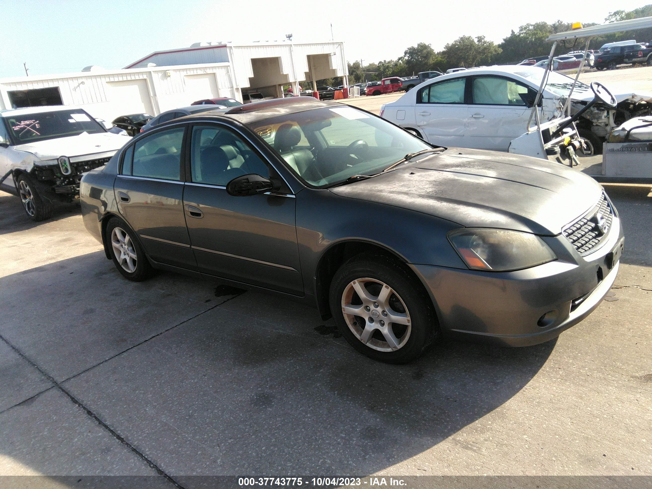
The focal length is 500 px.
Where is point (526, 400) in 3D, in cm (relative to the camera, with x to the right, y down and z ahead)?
(109, 85, 273)

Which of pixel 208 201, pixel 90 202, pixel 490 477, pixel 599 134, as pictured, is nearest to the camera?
pixel 490 477

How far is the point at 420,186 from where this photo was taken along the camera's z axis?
3254 mm

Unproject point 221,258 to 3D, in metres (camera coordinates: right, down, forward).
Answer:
(-0.83, 0.11, 4.02)

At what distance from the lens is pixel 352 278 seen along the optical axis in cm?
313

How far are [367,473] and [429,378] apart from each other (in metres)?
0.83

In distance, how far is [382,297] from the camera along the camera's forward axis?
120 inches

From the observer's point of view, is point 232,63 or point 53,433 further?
point 232,63

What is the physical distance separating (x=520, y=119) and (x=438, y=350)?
531 cm

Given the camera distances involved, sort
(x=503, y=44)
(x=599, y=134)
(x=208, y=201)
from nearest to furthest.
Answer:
(x=208, y=201) < (x=599, y=134) < (x=503, y=44)

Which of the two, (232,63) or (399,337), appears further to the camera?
(232,63)

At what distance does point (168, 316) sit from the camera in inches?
174

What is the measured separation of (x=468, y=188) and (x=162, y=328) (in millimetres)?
2706

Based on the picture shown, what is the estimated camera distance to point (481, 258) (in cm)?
267

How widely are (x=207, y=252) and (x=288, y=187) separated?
3.46 ft

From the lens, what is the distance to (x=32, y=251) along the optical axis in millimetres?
7000

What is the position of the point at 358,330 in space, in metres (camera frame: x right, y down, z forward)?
(0.21, 0.57, 3.30)

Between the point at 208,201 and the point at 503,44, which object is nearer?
the point at 208,201

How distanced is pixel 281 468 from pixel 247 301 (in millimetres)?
2181

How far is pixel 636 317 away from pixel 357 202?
2068 millimetres

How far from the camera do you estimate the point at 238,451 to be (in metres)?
2.63

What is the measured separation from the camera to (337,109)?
4473mm

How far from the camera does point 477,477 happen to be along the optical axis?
2.26 m
